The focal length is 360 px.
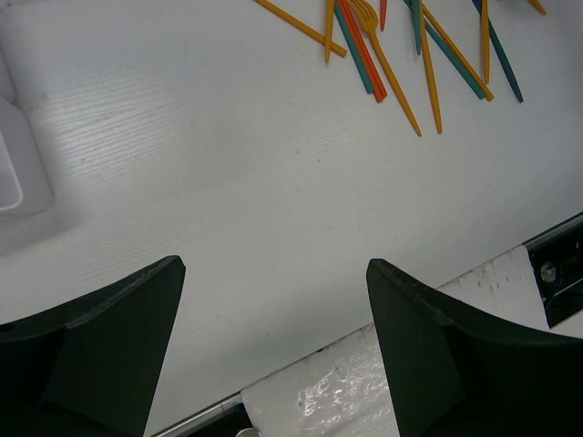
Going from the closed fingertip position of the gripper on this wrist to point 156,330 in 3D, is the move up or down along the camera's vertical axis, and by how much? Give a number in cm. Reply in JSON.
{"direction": "down", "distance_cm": 2.0}

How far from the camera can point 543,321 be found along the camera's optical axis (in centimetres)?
47.7

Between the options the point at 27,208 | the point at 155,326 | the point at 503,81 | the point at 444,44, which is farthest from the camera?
the point at 503,81

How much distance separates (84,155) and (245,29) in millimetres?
202

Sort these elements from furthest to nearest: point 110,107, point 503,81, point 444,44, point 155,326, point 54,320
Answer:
point 503,81
point 444,44
point 110,107
point 155,326
point 54,320

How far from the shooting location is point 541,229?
476mm

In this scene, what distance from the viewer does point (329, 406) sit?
39.0cm

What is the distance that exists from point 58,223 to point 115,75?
5.77 inches

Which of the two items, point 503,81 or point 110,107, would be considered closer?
point 110,107

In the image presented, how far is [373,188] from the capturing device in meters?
0.41

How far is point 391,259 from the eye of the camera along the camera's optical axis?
1.352ft

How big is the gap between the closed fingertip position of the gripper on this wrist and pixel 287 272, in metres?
0.23

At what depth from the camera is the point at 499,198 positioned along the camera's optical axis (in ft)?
1.50

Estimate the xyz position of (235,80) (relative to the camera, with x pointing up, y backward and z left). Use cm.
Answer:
(14.6, -36.1, 5.3)

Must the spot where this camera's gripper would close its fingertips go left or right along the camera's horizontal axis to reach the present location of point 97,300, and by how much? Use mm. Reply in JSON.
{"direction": "left", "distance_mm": 46}

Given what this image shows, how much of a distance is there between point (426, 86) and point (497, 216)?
0.19m

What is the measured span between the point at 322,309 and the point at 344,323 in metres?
0.03

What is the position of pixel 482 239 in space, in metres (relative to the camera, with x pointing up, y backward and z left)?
(-0.020, -0.448, -0.247)

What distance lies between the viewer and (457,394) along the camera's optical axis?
72mm

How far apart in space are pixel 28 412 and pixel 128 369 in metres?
0.04

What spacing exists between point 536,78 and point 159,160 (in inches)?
19.48

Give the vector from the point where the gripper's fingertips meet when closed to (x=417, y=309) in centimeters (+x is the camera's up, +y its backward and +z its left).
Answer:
(-0.5, 5.7, -3.9)

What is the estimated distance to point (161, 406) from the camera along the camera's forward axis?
0.34 metres

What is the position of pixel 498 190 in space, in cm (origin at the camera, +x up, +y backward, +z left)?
(4.3, -45.6, -27.2)

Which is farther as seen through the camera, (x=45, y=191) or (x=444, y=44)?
(x=444, y=44)

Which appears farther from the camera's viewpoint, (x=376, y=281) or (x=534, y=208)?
(x=534, y=208)

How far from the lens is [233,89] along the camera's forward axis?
361 mm
